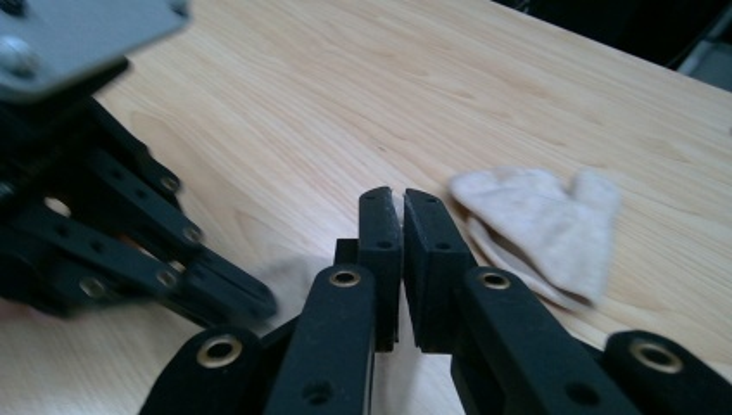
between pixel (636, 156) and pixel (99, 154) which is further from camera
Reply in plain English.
From the camera's viewpoint, the farther of pixel (636, 156) and pixel (99, 154) is pixel (636, 156).
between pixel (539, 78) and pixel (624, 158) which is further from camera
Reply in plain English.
From the camera's viewpoint, the farther of pixel (539, 78) and pixel (624, 158) is pixel (539, 78).
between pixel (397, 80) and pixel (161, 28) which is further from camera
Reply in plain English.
From the camera's viewpoint, the farther of pixel (397, 80) and pixel (161, 28) is pixel (397, 80).
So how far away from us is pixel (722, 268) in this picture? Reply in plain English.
Seen from the camera, pixel (722, 268) lies at a depth of 22.3 cm.
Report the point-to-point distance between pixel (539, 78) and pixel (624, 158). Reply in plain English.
A straight line from pixel (539, 78) to pixel (624, 158) would be 11.9 cm long.
